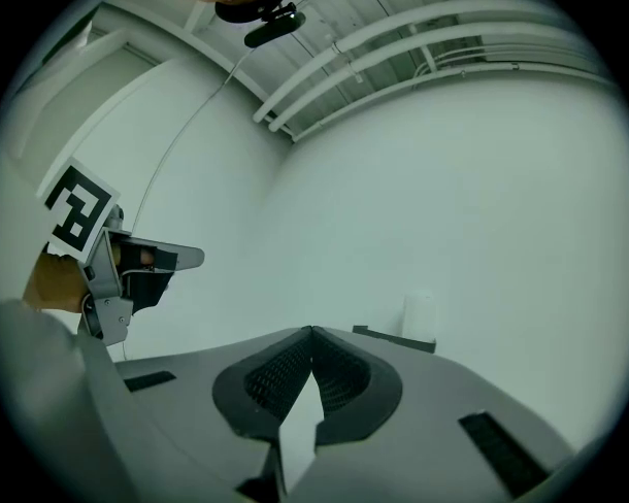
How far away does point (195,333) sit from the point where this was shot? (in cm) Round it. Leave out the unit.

86

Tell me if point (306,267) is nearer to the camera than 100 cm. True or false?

True.

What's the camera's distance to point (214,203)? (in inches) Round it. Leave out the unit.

40

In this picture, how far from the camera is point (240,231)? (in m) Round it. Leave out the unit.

1.16

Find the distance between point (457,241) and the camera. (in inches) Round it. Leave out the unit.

14

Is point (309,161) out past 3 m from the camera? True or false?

False.

